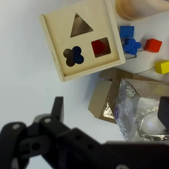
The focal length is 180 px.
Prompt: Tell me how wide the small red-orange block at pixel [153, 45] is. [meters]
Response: Approx. 0.038 meters.

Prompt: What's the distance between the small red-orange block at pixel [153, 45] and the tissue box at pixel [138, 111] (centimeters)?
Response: Approx. 22.1 centimeters.

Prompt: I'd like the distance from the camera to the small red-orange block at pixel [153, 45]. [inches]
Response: Approx. 18.1 inches.

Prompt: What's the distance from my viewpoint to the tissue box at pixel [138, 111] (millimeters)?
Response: Approx. 323 millimeters.

